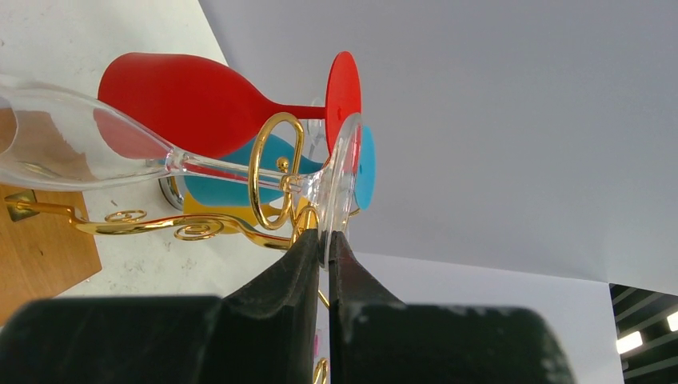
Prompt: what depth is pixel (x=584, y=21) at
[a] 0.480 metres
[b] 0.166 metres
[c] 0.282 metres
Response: a

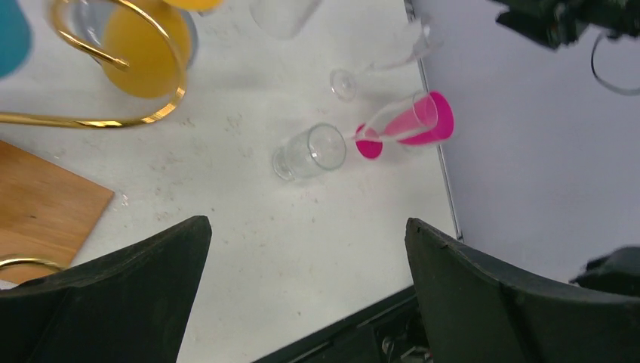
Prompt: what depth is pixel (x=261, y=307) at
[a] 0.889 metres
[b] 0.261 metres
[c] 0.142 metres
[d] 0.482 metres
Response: d

